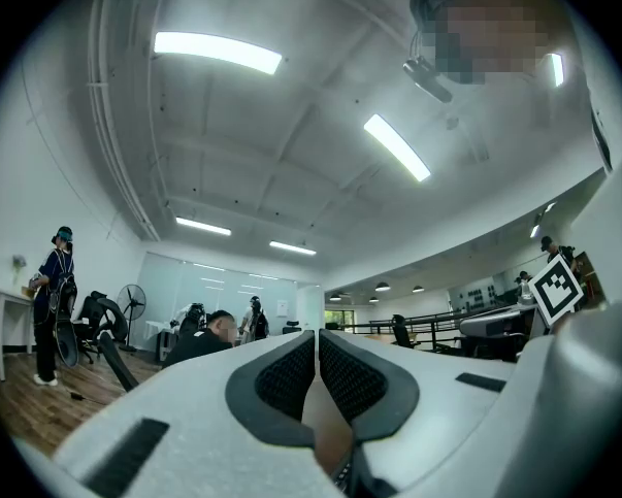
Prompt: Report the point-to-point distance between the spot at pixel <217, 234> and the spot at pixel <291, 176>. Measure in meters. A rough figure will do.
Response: Approximately 2.9 m

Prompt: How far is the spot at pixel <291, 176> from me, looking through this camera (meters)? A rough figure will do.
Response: Approximately 2.9 m

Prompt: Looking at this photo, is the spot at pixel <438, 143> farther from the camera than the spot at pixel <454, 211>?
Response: No

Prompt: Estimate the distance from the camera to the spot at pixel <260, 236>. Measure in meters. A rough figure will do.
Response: Approximately 4.8 m

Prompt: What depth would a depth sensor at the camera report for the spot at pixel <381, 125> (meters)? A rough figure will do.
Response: Approximately 1.3 m

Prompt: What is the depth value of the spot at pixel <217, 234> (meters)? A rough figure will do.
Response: Approximately 4.2 m

